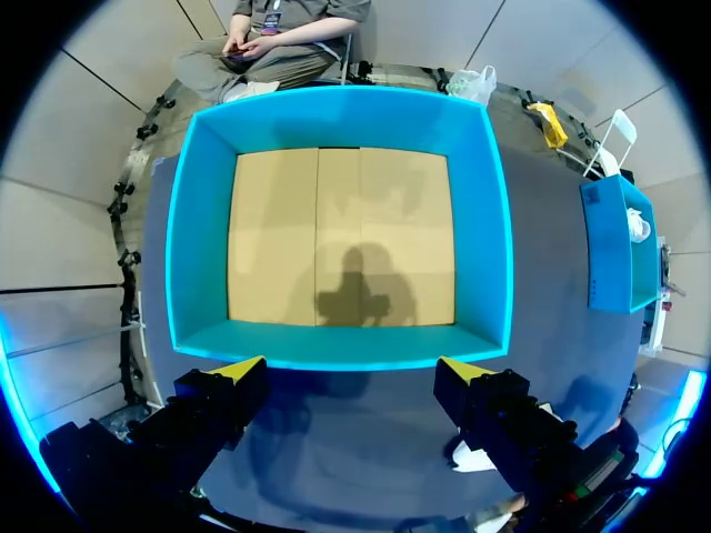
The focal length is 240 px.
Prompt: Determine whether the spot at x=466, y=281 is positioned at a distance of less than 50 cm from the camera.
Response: Yes

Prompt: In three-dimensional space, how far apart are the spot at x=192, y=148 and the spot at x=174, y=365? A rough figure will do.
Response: The real-world distance between the spot at x=192, y=148 and the spot at x=174, y=365 is approximately 39 cm.

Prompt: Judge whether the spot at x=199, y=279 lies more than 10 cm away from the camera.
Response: Yes

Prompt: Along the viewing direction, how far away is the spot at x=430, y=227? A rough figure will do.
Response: In this image, the depth of the spot at x=430, y=227 is roughly 34 cm.

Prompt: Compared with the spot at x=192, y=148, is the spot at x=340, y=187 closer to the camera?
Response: No

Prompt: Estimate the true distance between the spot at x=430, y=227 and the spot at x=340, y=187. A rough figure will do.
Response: A string stretched from the spot at x=430, y=227 to the spot at x=340, y=187 would measure 15 cm.

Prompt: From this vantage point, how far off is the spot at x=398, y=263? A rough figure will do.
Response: The camera sees the spot at x=398, y=263 at a depth of 34 cm.

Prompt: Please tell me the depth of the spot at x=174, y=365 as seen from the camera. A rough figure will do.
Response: Measured from the camera, the spot at x=174, y=365 is 34 cm away.

